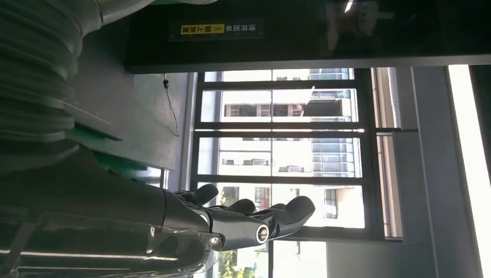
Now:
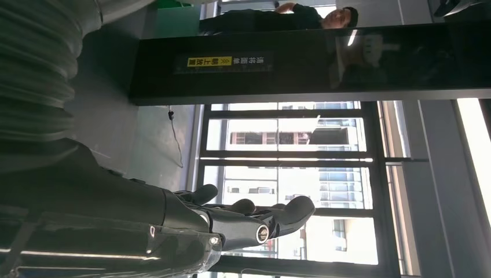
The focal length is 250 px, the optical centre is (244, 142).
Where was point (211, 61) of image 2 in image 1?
[204, 29]
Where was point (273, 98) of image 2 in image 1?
[268, 65]
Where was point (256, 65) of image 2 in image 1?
[248, 32]
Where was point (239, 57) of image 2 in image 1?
[231, 24]
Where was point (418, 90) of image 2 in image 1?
[403, 57]
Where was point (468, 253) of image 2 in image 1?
[447, 215]
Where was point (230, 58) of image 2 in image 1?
[222, 26]
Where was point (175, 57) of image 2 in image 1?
[168, 24]
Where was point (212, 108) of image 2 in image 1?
[206, 79]
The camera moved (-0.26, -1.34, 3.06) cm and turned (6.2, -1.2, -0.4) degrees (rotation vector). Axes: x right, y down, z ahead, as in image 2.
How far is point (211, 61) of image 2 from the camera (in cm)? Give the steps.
Same point in image 1: (204, 29)
Lens distortion: small
With the camera's turn undone = (204, 29) rotated by (-6.2, 1.2, 0.4) degrees = (212, 60)
Parallax in x = 212 - 211 = 1 px, too small to triangulate
Depth: about 50.8 cm
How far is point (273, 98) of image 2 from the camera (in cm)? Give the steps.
Same point in image 1: (268, 65)
Lens distortion: small
With the camera's turn undone = (268, 65) rotated by (-6.2, 1.2, 0.4) degrees = (273, 94)
Parallax in y = 94 - 98 = -4 px, too small to triangulate
Depth: about 48.0 cm
